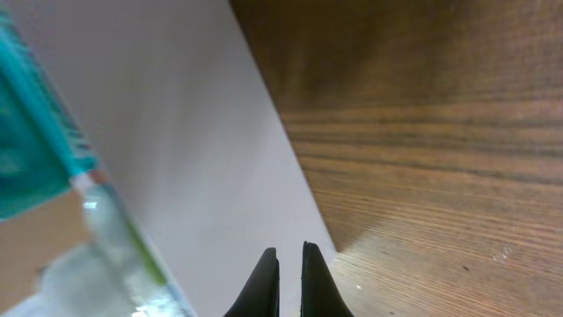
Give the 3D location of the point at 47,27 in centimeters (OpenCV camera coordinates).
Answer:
(-8.3, -4.7, 10.2)

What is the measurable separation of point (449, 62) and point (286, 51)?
7.4 cm

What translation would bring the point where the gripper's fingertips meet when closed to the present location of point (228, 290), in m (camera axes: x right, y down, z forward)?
(-0.025, 0.032, 0.047)

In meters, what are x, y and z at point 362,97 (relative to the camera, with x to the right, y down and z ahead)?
(0.037, -0.026, 0.124)

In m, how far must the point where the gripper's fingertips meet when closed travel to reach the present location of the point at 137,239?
0.06

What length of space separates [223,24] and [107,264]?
127mm

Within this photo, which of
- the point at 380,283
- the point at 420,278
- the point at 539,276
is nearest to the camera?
the point at 539,276

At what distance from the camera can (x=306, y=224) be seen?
17.6 cm

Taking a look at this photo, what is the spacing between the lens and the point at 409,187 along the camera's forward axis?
129mm

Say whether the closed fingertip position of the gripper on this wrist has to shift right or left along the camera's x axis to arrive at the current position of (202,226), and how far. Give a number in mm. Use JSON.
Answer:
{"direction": "left", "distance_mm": 36}

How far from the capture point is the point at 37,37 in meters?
0.10

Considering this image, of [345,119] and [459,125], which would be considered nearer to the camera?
[459,125]

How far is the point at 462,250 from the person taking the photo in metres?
0.12

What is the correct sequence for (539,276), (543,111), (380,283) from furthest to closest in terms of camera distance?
(380,283) > (539,276) > (543,111)

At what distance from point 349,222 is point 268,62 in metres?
0.10

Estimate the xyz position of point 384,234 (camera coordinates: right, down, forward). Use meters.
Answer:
(0.057, 0.041, 0.152)

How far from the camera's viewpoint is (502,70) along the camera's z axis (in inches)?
3.43

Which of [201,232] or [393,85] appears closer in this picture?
[393,85]

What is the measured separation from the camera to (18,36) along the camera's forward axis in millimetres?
98

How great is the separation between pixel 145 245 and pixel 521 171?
144 mm

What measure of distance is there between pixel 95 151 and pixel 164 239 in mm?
46

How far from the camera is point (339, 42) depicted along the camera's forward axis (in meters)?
0.12

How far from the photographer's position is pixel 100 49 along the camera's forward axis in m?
0.11

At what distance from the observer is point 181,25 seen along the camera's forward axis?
0.437 ft

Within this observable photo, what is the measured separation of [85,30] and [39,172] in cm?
5.7

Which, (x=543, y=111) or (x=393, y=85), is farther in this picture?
(x=393, y=85)

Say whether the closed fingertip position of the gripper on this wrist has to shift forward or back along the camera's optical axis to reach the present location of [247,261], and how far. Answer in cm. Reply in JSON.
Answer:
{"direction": "forward", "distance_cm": 5.6}
